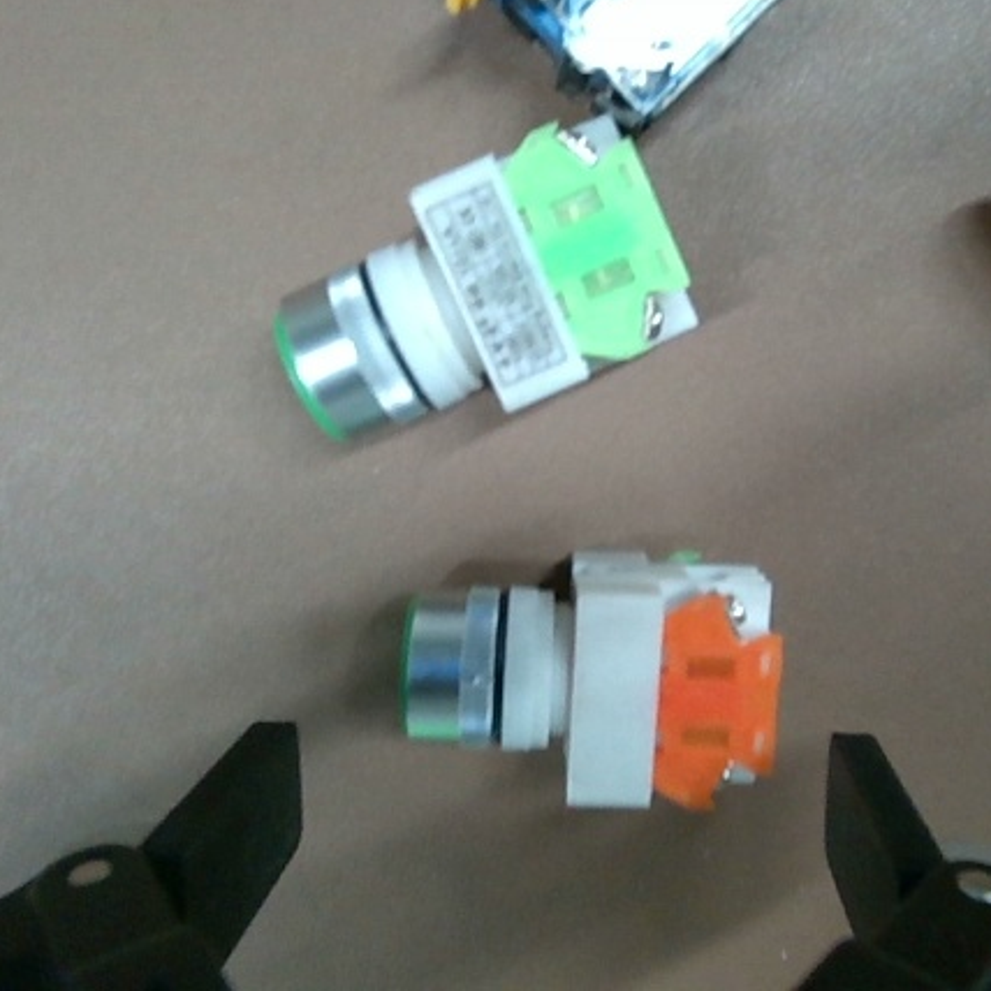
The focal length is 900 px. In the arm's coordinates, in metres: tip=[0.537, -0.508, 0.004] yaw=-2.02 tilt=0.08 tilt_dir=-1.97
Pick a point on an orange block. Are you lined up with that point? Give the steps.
Orange block: pixel (614, 681)
Where the gripper would land: (563, 760)
Offset right in the picture: about 0.008 m
Offset up in the picture: about 0.025 m
Picture right, in the arm's axes = (cos(yaw), sin(yaw)) = (cos(-2.02), sin(-2.02)) = (-0.434, -0.901)
Picture up, in the arm's axes = (-sin(yaw), cos(yaw)) = (0.901, -0.434)
Move = offset right * picture right + offset up * picture up = 0.008 * (-0.434, -0.901) + 0.025 * (0.901, -0.434) = (0.019, -0.018) m
New position = tip + move = (0.537, -0.508) + (0.019, -0.018) = (0.556, -0.526) m
Length of the move = sqrt(0.019^2 + (-0.018)^2) = 0.026 m
Lined up (within 0.02 m)? 0.026 >= 0.02, so no
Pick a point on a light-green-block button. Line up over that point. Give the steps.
Light-green-block button: pixel (496, 285)
Where the gripper would land: (563, 760)
Offset right in the picture: about -0.008 m
Offset up in the picture: about 0.088 m
Picture right, in the arm's axes = (cos(yaw), sin(yaw)) = (cos(-2.02), sin(-2.02)) = (-0.434, -0.901)
Picture up, in the arm's axes = (-sin(yaw), cos(yaw)) = (0.901, -0.434)
Move = offset right * picture right + offset up * picture up = -0.008 * (-0.434, -0.901) + 0.088 * (0.901, -0.434) = (0.083, -0.031) m
New position = tip + move = (0.537, -0.508) + (0.083, -0.031) = (0.620, -0.539) m
Length of the move = sqrt(0.083^2 + (-0.031)^2) = 0.089 m
Already lined up (within 0.02 m)? 0.089 >= 0.02, so no
